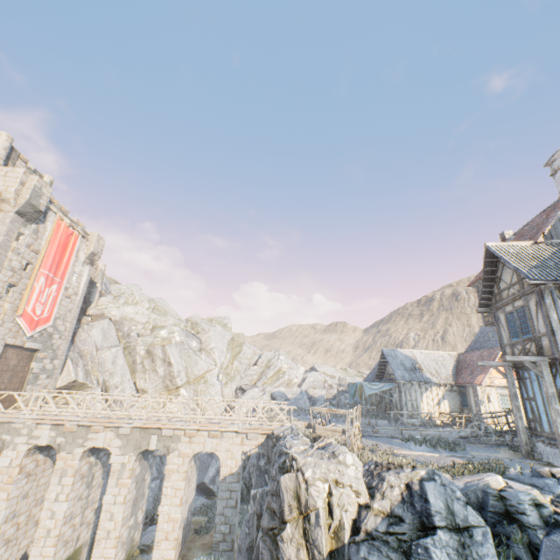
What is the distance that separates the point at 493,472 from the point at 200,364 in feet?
104

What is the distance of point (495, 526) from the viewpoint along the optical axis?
685cm

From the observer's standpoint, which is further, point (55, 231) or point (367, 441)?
point (55, 231)

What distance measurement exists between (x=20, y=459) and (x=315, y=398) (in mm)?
28618

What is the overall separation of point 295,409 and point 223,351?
44.7ft

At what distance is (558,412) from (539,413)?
187 centimetres

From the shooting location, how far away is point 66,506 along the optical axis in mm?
14789

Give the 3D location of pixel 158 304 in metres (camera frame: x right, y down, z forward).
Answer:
(-17.92, 3.56, 41.41)

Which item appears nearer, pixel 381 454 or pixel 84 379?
pixel 381 454

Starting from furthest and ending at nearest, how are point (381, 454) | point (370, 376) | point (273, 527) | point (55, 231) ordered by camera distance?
point (370, 376), point (55, 231), point (381, 454), point (273, 527)

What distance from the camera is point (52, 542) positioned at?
46.8 feet

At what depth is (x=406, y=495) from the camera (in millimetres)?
7547

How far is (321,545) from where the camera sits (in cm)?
749

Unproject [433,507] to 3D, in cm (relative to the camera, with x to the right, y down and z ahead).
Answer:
(383, 567, 699)

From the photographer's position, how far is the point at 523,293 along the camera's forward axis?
12.8 meters

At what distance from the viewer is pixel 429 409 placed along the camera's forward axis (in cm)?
2412

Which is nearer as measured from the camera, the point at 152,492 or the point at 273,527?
the point at 273,527

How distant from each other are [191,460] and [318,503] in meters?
11.6

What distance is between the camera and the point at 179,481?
15539 millimetres

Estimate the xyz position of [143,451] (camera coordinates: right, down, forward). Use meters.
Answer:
(-8.18, 10.33, 16.83)

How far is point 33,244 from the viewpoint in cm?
1942

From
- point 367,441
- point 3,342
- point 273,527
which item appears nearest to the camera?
point 273,527

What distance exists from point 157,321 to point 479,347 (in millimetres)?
37667
